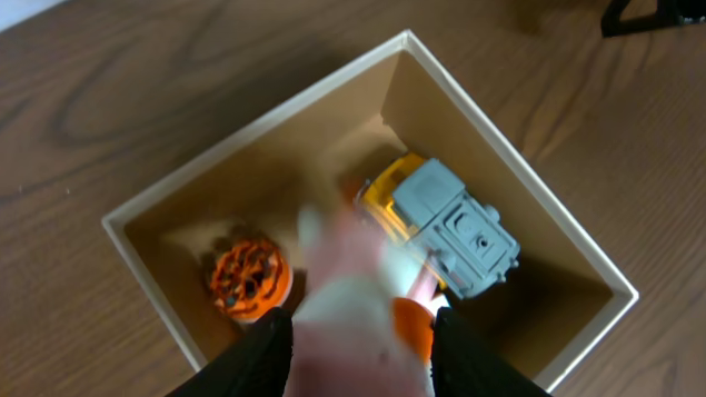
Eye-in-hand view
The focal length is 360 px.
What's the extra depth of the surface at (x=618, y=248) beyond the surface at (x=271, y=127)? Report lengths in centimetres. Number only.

10.2

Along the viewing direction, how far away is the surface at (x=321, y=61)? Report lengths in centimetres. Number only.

31.1

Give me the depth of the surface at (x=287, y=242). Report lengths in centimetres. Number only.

26.7

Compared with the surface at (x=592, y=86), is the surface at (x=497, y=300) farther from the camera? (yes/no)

no

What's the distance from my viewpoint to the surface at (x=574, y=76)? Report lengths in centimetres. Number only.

33.1

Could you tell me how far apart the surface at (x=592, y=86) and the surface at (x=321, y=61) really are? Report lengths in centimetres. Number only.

24.9

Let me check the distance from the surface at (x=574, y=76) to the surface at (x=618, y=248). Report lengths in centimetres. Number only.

16.0

